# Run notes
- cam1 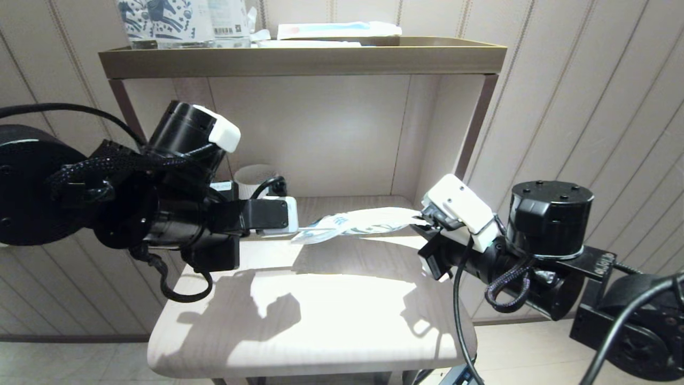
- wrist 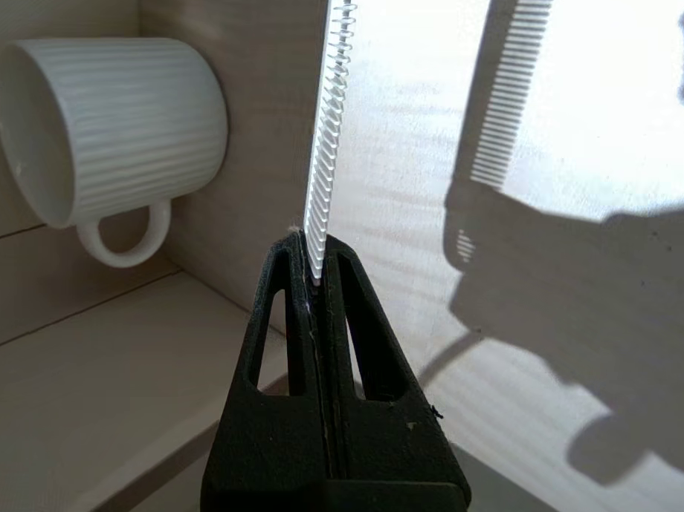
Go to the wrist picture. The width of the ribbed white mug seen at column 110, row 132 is 12 centimetres.
